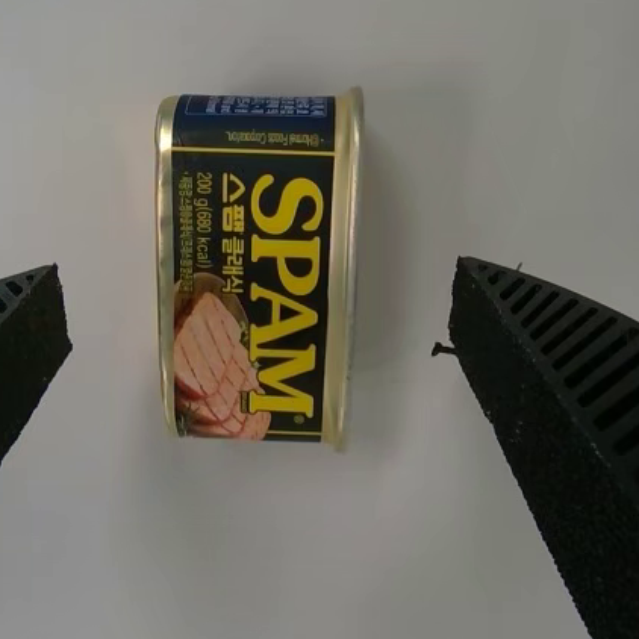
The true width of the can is 51 mm.
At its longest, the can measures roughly 91 mm.
